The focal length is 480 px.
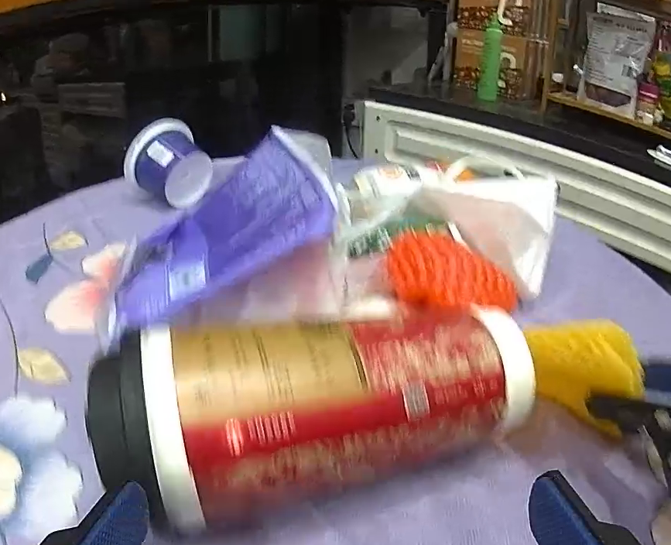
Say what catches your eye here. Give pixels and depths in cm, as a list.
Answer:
- small blue cup [167, 172]: 45.4 cm
- purple wrapper [229, 241]: 26.3 cm

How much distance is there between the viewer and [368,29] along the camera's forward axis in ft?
4.513

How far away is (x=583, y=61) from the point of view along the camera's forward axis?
2.904 ft

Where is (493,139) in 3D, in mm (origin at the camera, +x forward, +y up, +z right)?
(856, 262, 298)

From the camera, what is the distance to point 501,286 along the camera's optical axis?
0.839 feet

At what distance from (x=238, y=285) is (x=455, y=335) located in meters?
0.110

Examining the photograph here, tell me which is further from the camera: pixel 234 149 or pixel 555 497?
pixel 234 149

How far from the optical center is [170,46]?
5.774ft

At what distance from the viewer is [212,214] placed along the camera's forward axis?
0.953 ft

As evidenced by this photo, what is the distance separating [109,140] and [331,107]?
943 millimetres

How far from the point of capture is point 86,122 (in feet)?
6.001

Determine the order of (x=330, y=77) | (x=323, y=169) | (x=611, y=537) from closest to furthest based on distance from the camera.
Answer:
(x=611, y=537)
(x=323, y=169)
(x=330, y=77)

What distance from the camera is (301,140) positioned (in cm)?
28.5

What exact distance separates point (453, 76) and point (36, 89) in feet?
6.945

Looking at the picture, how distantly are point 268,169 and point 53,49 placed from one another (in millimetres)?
2502

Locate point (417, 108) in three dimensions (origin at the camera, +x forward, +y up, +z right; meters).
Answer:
(0.950, 0.347, 0.169)

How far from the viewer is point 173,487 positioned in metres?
0.140

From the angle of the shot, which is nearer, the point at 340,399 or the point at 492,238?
the point at 340,399
